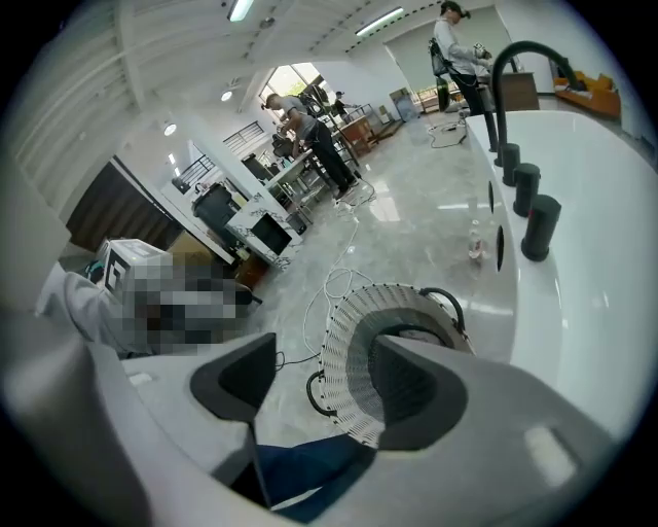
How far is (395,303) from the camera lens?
474mm

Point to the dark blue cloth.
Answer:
(298, 468)

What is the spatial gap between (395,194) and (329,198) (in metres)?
1.25

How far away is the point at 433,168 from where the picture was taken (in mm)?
1324

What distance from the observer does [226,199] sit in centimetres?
189.1

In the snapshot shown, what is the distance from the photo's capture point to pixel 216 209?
183.0cm

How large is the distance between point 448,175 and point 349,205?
3.728ft

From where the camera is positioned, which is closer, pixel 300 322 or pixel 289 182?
pixel 300 322

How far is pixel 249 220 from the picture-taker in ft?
4.79

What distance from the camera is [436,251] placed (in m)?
0.81

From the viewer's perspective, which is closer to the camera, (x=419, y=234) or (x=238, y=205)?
(x=419, y=234)

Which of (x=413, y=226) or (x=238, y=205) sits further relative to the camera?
(x=238, y=205)

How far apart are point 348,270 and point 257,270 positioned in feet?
4.57

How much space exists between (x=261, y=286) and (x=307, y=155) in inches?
76.22

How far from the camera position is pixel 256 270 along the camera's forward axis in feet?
6.59

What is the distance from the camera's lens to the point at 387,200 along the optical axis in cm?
144.9

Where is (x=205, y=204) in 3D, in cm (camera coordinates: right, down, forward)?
(-162.2, -75.2, 172.5)

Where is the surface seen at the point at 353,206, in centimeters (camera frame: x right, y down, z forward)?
(32.7, -63.9, 178.0)
